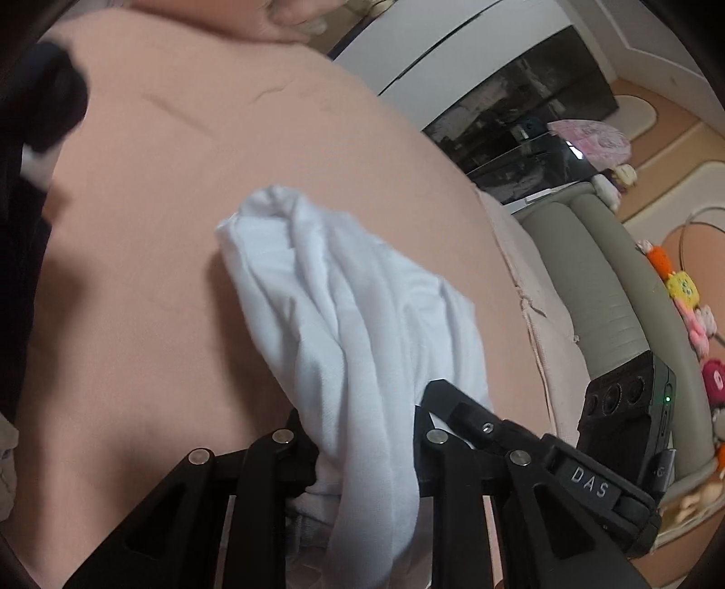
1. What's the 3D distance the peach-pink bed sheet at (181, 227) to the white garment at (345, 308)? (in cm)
That's roughly 16cm.
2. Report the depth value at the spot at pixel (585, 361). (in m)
Estimated at 0.73m.
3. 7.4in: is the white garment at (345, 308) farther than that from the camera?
no
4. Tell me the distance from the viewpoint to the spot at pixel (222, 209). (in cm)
20cm, roughly.
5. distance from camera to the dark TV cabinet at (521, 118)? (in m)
Roughly 1.41m from the viewpoint.
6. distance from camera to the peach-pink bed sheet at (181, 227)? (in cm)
Around 17cm.
